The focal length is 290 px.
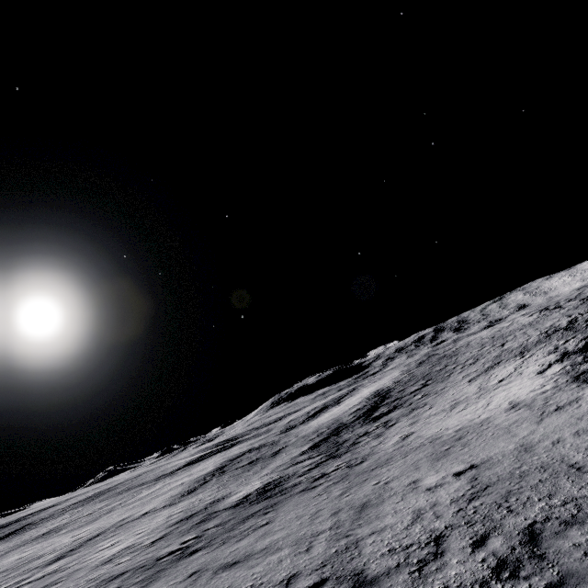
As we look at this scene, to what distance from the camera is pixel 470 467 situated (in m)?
10.8

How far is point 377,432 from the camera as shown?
887 inches

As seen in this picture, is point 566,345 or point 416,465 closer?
point 416,465

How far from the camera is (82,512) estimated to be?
41469mm

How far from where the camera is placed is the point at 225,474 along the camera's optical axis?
28.1 metres

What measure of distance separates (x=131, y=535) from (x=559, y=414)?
24.7 meters

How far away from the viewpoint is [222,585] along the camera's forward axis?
355 inches

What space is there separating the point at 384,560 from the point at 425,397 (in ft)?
71.0

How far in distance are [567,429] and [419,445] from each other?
6720mm

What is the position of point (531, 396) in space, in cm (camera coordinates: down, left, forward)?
(551, -1278, 1582)

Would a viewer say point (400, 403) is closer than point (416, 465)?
No

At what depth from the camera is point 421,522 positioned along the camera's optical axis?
28.2 ft

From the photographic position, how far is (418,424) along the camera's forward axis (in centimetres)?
2008

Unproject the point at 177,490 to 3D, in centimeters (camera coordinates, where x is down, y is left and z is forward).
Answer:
(1928, 1142, 2889)

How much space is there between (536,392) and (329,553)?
568 inches

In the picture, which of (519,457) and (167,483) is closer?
(519,457)

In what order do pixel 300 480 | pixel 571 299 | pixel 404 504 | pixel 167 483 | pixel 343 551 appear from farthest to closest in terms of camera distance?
pixel 571 299
pixel 167 483
pixel 300 480
pixel 404 504
pixel 343 551

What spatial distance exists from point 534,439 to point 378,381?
133 feet

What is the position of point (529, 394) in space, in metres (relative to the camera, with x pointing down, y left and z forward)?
(5.56, -13.03, 16.25)

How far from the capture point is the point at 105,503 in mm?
41031

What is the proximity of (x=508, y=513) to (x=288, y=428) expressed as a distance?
45108mm

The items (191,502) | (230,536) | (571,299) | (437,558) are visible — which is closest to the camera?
(437,558)

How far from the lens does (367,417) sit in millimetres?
28500
